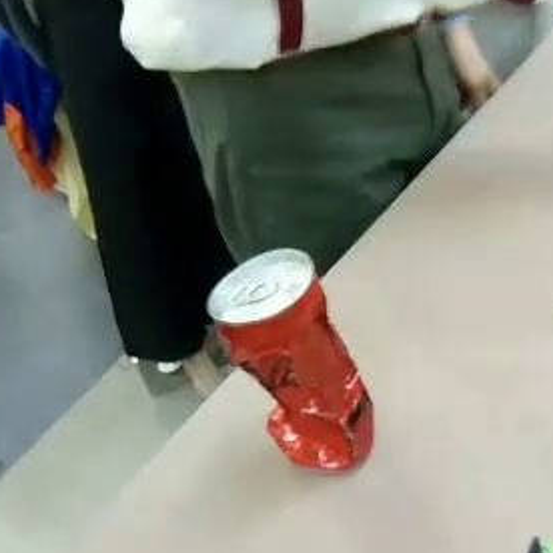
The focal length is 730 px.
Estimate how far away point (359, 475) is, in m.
0.39
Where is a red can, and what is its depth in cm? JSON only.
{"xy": [267, 307], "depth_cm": 32.0}
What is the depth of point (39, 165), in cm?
213.1
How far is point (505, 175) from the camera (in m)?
0.56
